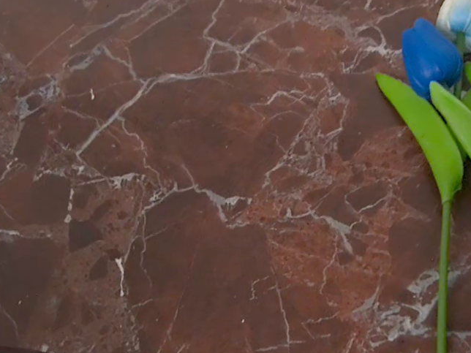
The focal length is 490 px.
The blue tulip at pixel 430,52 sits 11.7 in from the camera.
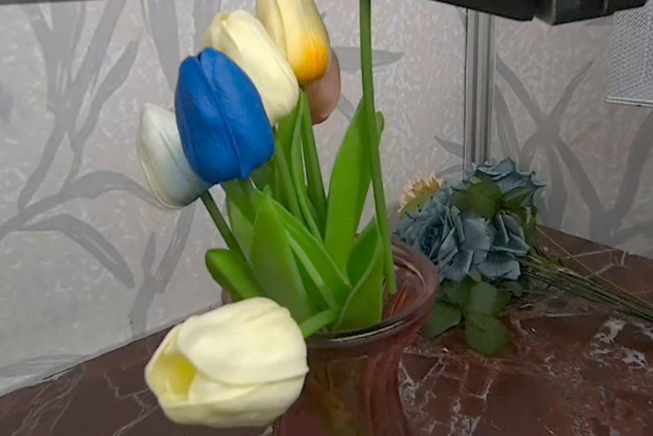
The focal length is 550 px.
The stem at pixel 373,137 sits 9.8 in from the camera.
